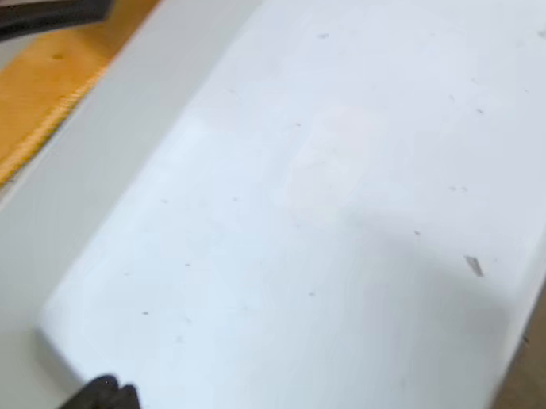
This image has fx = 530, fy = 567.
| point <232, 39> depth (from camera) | 26.2cm |
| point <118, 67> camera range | 23.4cm |
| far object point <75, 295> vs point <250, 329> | Point <75, 295> |
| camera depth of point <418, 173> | 20.6cm |
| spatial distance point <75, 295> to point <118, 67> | 9.0cm |
